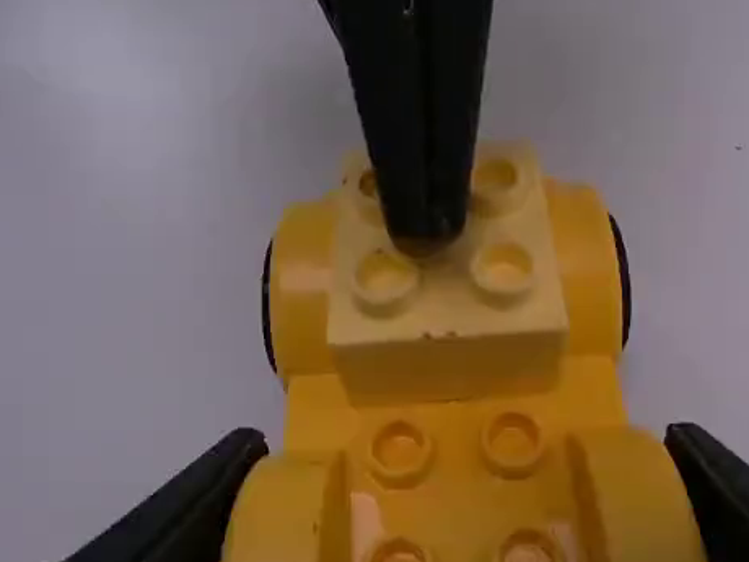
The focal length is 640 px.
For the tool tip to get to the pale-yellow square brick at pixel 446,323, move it 0.1 in to the left, 0.9 in up and 0.1 in forward.
